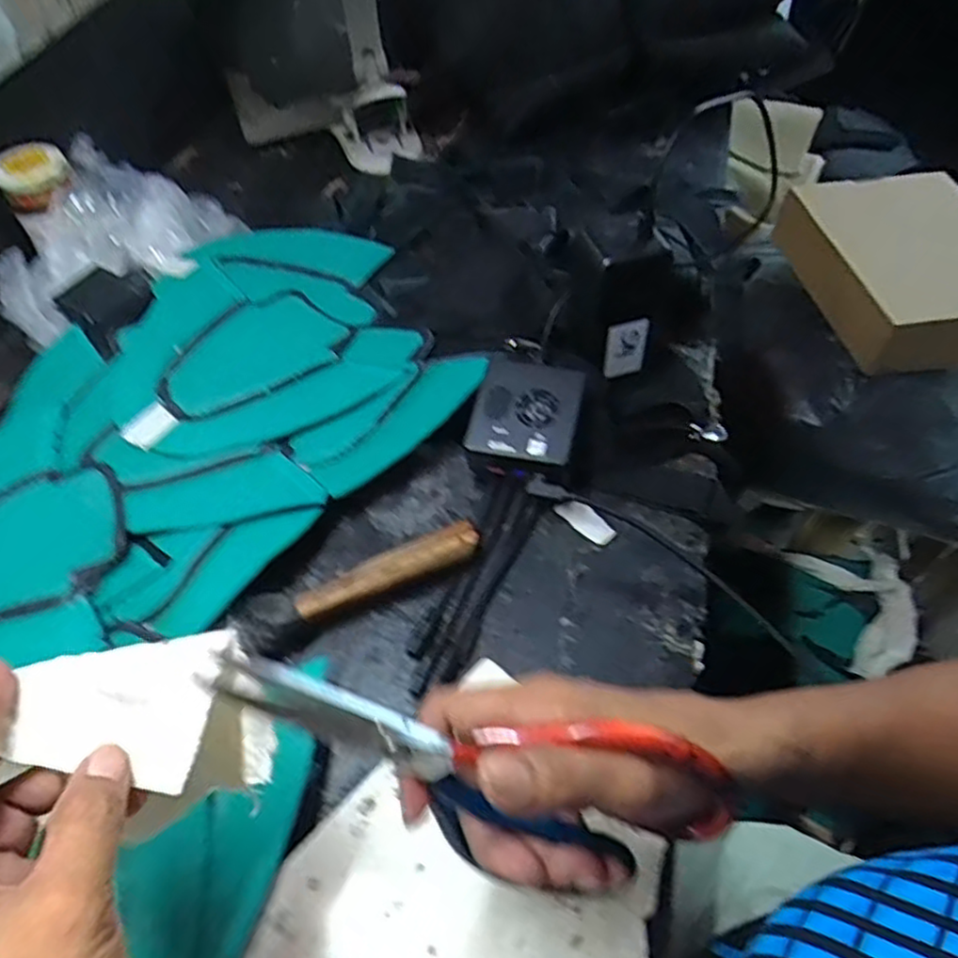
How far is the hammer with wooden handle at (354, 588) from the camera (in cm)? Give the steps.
Opposite edges: (238, 640), (477, 547)
Real size ≈ 16.5 cm
Apparent size = sqrt((477 - 238)^2 + (640 - 547)^2) = 256 px
Focal length ≈ 710 px
Distance = focal length * real size / apparent size = 710 * 16.5 / 256 = 45.8 cm
